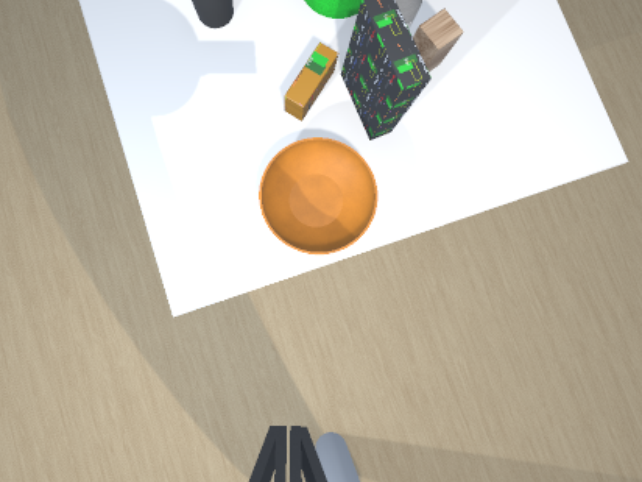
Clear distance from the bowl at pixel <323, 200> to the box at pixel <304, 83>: 4 cm
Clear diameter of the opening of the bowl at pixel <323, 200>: 14 cm
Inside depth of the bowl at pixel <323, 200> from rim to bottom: 4 cm
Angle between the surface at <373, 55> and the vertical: 0°
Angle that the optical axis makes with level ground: 84°
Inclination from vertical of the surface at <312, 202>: 90°
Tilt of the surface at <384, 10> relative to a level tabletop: 0°
